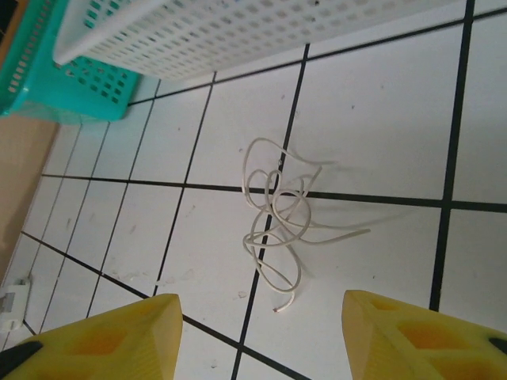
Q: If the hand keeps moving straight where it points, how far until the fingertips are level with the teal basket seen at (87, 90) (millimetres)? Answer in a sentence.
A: Counting only the direction the gripper points, the teal basket seen at (87, 90) is ahead of the jaw tips by 277 millimeters.
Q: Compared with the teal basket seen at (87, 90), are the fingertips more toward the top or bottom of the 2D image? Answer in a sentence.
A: The fingertips are closer to the bottom edge than the teal basket seen at (87, 90).
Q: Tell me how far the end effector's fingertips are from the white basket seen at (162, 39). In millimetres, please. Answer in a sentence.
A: From the fingertips, the distance to the white basket seen at (162, 39) comes to 202 millimeters.
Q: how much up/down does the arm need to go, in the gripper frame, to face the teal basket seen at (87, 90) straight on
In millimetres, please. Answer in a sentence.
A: To bring the jaws onto the teal basket seen at (87, 90) vertically in the wrist view, the gripper should travel 23 millimeters up.
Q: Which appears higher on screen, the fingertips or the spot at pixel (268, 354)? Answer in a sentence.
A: The fingertips are higher in the picture.
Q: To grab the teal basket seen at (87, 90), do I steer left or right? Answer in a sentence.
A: The side of the gripper that the teal basket seen at (87, 90) is on is the left.
